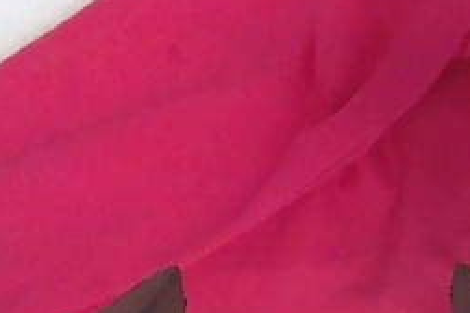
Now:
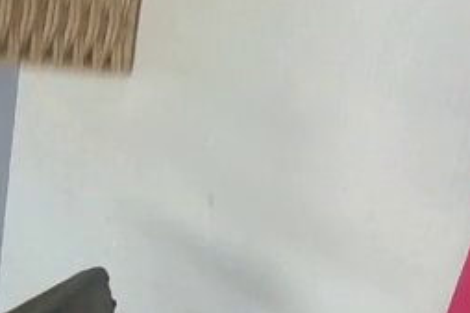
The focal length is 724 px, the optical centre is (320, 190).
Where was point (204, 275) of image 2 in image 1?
out of view
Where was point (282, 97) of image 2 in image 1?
out of view
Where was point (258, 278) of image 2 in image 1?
out of view
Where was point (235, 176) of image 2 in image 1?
out of view
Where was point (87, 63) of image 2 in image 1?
out of view
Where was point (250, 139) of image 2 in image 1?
out of view
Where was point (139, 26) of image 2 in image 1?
out of view
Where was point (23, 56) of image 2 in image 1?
out of view
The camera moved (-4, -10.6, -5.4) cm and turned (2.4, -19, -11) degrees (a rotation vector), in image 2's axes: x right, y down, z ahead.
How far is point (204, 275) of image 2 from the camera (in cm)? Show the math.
Match in image 1: out of view, so can't triangulate
Depth ≈ 49.5 cm
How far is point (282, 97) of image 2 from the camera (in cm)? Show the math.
Match in image 1: out of view, so can't triangulate
Depth ≈ 44.5 cm
